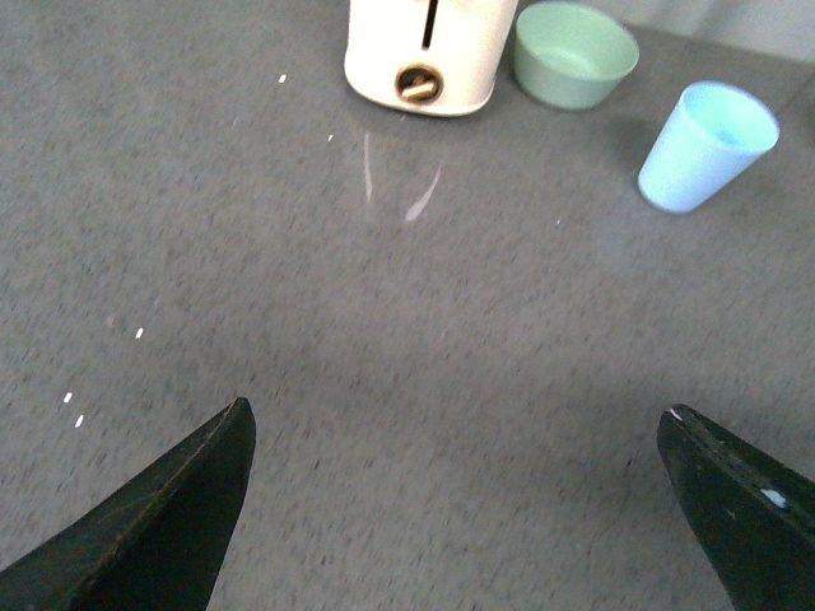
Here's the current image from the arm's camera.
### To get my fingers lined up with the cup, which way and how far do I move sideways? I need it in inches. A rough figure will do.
right: 8

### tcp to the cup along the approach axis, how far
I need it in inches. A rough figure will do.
12

